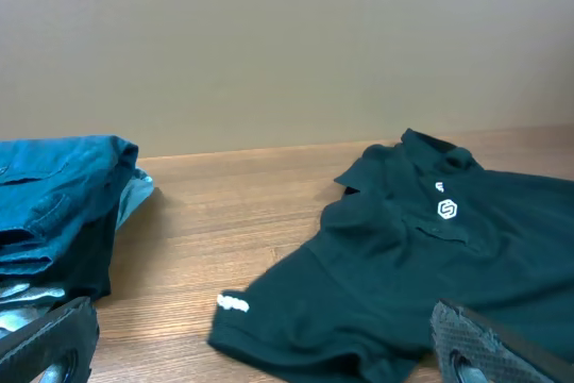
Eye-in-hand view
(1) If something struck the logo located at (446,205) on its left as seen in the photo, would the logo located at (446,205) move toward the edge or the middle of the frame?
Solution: The edge.
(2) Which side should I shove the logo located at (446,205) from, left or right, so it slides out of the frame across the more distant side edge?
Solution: Right.
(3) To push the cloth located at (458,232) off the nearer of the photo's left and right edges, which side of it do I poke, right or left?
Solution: Left.
